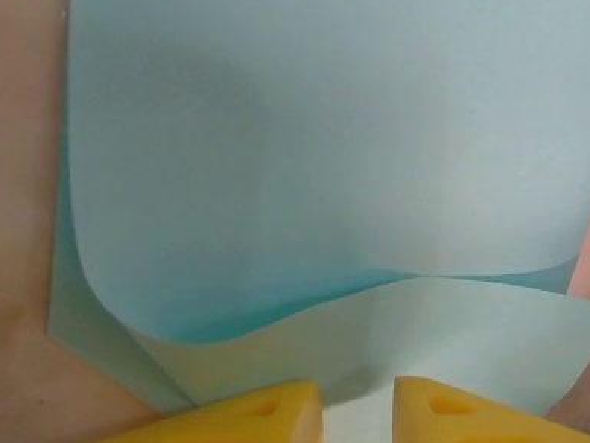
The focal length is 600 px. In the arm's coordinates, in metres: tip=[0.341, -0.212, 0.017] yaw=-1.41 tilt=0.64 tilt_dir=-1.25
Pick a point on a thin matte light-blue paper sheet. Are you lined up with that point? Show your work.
Thin matte light-blue paper sheet: at (361, 34)
Going straight down, the gripper lands at: (342, 395)
Offset right in the picture ≈ 0.003 m
Offset up in the picture ≈ 0.056 m
Picture right, in the arm's axes = (cos(yaw), sin(yaw)) = (cos(-1.41), sin(-1.41)) = (0.160, -0.987)
Picture up, in the arm's axes = (-sin(yaw), cos(yaw)) = (0.987, 0.160)
Move = offset right · picture right + offset up · picture up = 0.003 · (0.160, -0.987) + 0.056 · (0.987, 0.160) = (0.056, 0.006) m
Goal = tip + move = (0.341, -0.212) + (0.056, 0.006) = (0.397, -0.206) m
Distance to move = √(0.056² + 0.006²) = 0.056 m
Lined up (within 0.02 m)? 0.056 ≥ 0.02, so no
